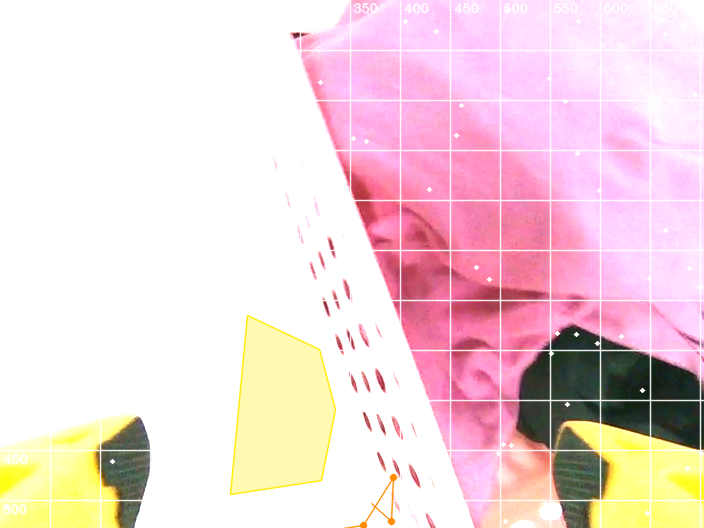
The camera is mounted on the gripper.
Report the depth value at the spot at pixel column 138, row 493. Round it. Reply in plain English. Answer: The depth at the spot at pixel column 138, row 493 is 9 cm.
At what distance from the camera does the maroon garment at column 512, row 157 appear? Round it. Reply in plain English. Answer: The depth at the maroon garment at column 512, row 157 is 13 cm.
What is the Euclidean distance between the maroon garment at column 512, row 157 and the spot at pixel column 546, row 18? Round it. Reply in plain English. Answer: A straight line from the maroon garment at column 512, row 157 to the spot at pixel column 546, row 18 would be 4 cm long.
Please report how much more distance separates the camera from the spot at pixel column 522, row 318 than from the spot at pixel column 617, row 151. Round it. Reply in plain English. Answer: The spot at pixel column 522, row 318 sits deeper in the scene than the spot at pixel column 617, row 151, by 4 cm.
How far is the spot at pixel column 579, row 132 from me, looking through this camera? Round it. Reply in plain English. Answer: In this image, the depth of the spot at pixel column 579, row 132 is roughly 13 cm.
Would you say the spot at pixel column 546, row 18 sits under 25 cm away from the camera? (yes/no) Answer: yes
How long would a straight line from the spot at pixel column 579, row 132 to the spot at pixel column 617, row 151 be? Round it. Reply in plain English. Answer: The distance from the spot at pixel column 579, row 132 to the spot at pixel column 617, row 151 is 1 cm.
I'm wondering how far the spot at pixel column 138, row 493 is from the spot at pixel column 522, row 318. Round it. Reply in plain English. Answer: As the crow flies, the spot at pixel column 522, row 318 to the spot at pixel column 138, row 493 is 13 cm.
